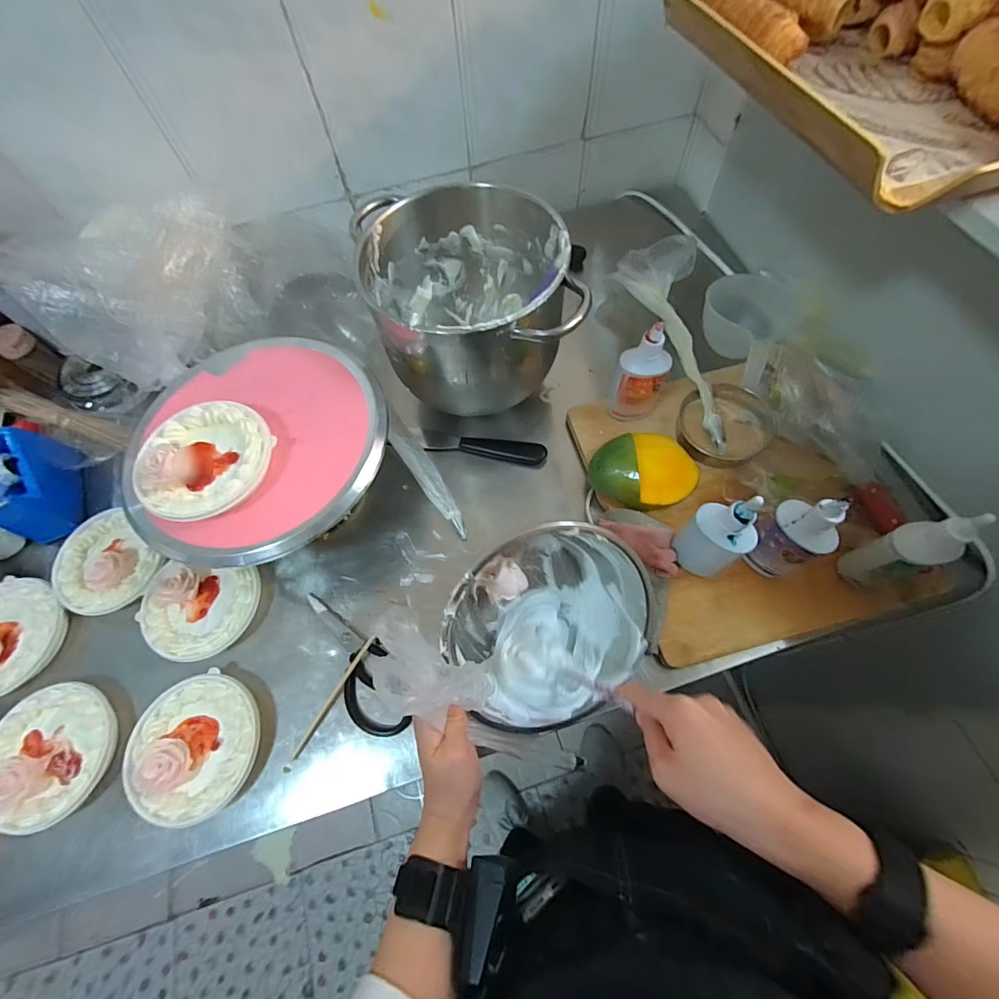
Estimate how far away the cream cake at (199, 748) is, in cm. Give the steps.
Edges: (191, 677), (191, 826)
Real size ≈ 15.9 cm
Apparent size = 826 - 677 = 149 px
Focal length ≈ 440 px
Depth = focal length × real size / apparent size = 440 × 15.9 / 149 = 47.0 cm
